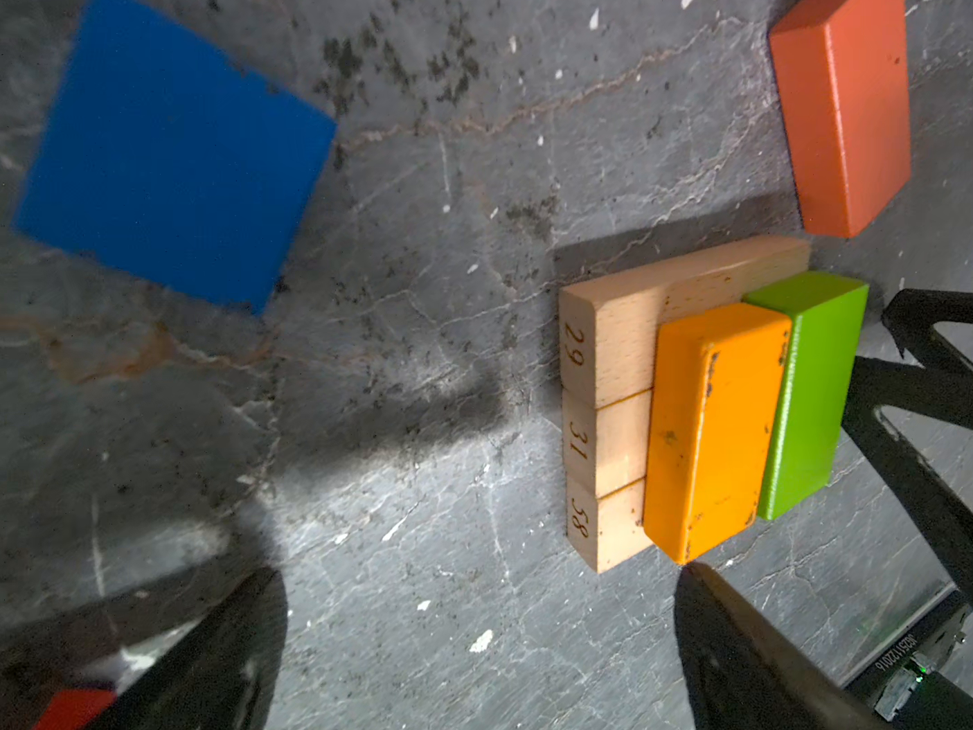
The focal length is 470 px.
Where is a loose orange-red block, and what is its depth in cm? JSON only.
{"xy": [847, 96], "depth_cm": 11.6}
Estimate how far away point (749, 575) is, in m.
0.201
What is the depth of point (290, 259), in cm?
8.3
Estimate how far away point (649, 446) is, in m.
0.120
